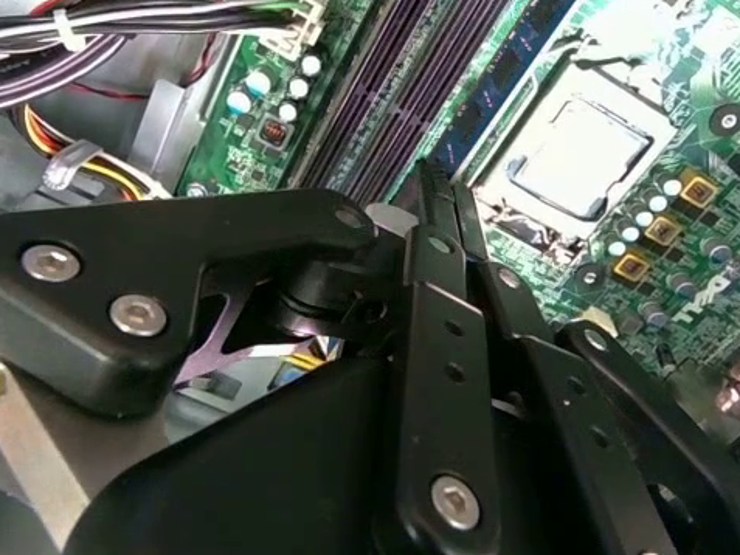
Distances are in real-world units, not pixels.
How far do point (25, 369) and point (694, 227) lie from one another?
22.5cm

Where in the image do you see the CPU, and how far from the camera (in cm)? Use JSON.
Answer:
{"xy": [584, 155], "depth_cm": 20.7}

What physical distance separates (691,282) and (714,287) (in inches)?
0.62

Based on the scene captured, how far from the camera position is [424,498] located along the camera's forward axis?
0.205 ft

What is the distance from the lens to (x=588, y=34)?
7.41 inches

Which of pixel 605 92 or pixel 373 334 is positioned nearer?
pixel 373 334

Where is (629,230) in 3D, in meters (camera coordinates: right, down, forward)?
(0.095, -0.017, 0.221)

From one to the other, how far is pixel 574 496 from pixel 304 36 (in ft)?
0.481

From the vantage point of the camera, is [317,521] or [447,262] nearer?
[317,521]

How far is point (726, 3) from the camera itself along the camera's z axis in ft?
0.594

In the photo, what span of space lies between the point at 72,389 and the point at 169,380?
0.011 metres

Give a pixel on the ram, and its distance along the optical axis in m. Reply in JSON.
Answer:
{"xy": [540, 10], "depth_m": 0.186}

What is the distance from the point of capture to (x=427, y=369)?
0.081m

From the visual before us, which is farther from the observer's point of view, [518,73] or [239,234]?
[518,73]

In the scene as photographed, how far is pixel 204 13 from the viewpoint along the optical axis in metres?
0.150

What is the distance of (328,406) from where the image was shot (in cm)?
7.8

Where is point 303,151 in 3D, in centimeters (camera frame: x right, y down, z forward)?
(-2.3, -4.4, 21.0)

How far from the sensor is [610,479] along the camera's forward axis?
0.077m

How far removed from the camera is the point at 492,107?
203mm
